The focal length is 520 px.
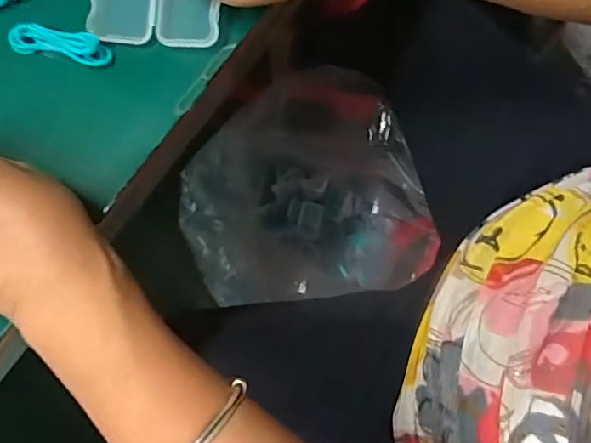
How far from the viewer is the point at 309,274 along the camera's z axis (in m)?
0.793

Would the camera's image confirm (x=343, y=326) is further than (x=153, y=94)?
Yes

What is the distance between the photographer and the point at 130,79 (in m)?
0.312

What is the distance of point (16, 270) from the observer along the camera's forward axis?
0.752 ft

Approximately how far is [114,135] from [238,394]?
0.543 feet

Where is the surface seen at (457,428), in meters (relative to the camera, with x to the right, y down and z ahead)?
(0.104, 0.132, 0.322)

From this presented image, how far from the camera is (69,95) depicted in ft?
1.013

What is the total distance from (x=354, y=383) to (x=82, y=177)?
0.282 metres

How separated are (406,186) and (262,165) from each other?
295 millimetres

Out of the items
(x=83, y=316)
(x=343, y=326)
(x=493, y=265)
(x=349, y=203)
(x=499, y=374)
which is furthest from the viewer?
(x=349, y=203)

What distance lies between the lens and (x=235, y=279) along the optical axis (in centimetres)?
79.3

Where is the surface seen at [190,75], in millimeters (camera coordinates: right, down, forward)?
(-61, -86, 311)

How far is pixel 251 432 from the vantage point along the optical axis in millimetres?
233

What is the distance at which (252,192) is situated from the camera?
0.824 m

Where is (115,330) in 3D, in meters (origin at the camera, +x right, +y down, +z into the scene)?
(-0.077, 0.047, 0.225)

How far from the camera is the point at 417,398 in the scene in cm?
36.3

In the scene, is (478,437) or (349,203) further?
(349,203)

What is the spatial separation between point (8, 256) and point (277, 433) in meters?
0.144

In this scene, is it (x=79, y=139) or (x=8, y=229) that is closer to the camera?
(x=8, y=229)

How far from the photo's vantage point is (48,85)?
1.016ft

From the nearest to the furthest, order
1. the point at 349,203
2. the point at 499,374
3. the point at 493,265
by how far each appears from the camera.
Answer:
1. the point at 499,374
2. the point at 493,265
3. the point at 349,203

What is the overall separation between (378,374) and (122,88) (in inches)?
12.12

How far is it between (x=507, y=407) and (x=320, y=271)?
0.531 m
